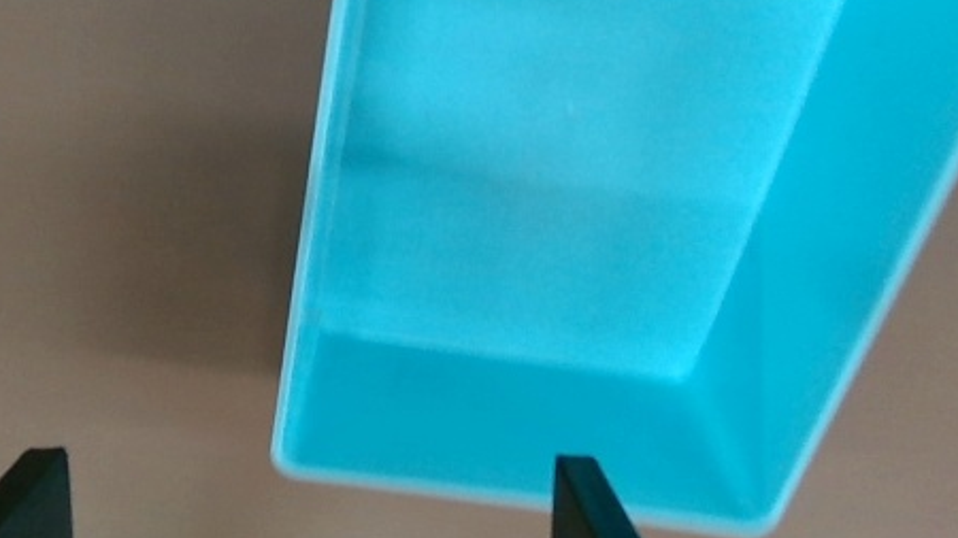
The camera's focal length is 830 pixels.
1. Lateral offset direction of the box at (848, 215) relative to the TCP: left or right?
right
